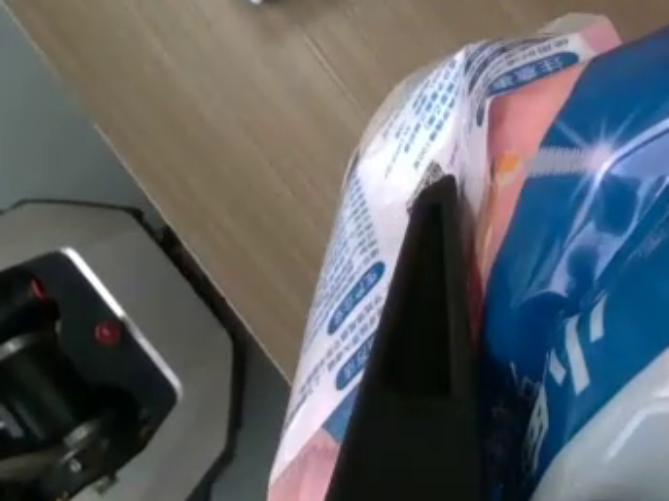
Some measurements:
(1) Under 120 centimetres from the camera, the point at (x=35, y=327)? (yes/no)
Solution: yes
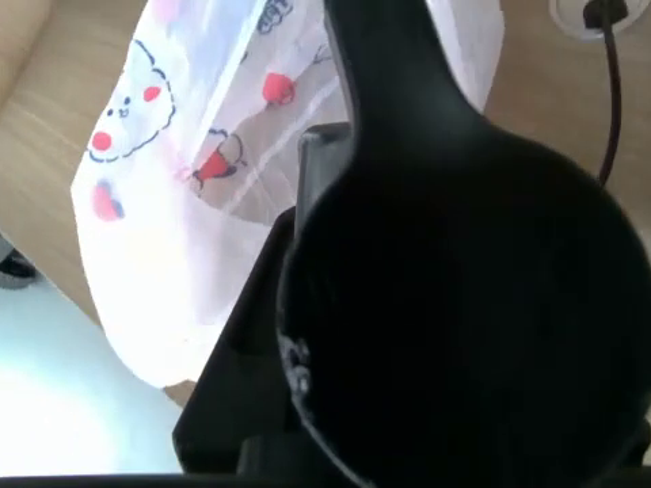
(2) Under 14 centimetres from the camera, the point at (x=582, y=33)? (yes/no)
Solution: no
